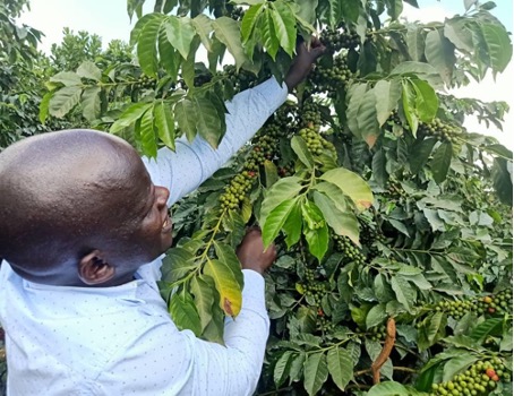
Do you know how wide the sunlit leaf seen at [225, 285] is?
approximately 0.05 m

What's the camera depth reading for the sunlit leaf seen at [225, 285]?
approximately 1.94 m

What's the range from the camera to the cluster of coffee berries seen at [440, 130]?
approximately 2.09 m

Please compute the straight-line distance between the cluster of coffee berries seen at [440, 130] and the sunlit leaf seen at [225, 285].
approximately 0.66 m

